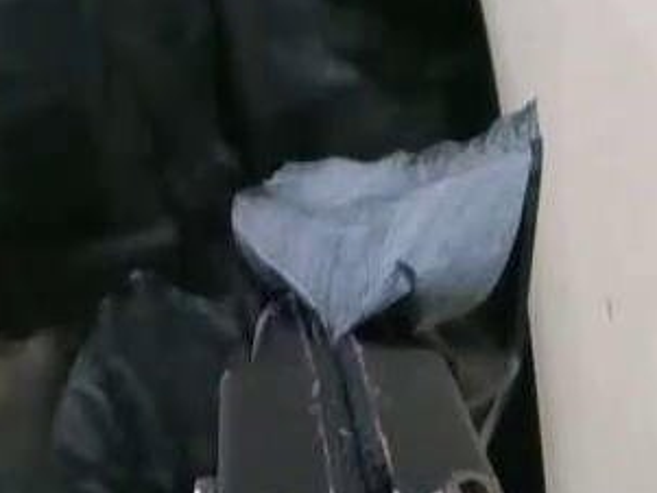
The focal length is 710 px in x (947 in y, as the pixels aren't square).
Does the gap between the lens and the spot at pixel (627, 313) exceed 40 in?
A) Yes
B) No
B
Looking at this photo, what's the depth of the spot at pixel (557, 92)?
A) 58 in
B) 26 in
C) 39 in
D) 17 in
D
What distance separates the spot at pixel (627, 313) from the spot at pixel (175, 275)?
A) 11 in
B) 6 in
A
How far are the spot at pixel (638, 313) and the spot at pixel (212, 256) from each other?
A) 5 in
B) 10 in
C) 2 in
B
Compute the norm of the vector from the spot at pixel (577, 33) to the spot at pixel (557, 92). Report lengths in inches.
1 in.
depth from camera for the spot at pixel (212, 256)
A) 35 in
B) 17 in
B
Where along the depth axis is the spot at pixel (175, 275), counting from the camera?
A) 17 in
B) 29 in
A
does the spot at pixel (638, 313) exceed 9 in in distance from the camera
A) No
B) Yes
B
